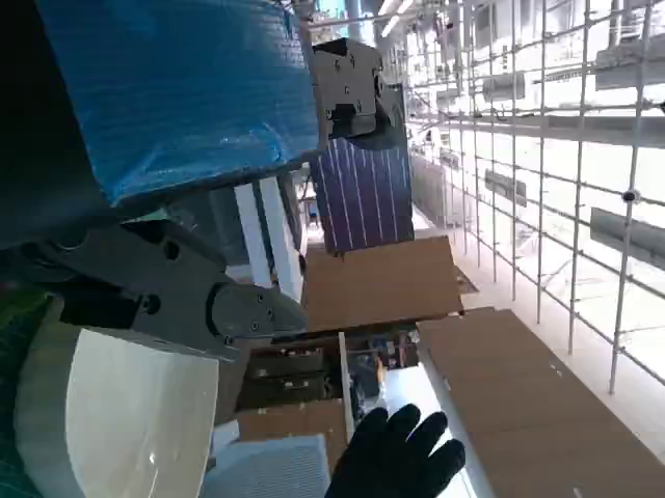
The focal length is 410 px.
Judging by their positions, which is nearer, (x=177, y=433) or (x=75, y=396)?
(x=75, y=396)

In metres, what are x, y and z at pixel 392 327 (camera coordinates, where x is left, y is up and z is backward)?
(-0.683, -0.847, -4.557)

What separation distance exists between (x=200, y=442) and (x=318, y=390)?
3000 millimetres

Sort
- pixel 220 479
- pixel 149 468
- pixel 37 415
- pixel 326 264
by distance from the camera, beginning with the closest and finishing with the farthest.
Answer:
pixel 37 415 < pixel 149 468 < pixel 220 479 < pixel 326 264

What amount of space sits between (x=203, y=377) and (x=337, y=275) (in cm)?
418.6

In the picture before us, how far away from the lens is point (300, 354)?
12.373 ft

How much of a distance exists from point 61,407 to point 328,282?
4.372 metres

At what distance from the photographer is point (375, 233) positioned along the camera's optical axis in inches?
62.65

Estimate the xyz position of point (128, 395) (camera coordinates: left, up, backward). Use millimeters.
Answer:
(182, -129, -362)

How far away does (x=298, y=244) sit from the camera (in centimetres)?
161.2

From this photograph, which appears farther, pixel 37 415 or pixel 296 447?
pixel 296 447

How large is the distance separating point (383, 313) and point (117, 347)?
427.7 cm

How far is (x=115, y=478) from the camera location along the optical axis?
1.064ft

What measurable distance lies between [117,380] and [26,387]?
0.378 feet

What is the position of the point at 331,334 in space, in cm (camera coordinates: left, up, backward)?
(-1.0, -89.9, -441.6)

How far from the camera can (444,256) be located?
187.90 inches

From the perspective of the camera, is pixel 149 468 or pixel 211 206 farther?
pixel 211 206

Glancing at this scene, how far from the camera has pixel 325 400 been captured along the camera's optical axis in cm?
294.9

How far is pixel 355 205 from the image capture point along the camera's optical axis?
1541 mm

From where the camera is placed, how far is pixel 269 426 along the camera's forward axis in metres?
2.762

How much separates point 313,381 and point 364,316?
1281 millimetres

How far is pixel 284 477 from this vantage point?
1067 millimetres

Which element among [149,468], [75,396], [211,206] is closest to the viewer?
[75,396]
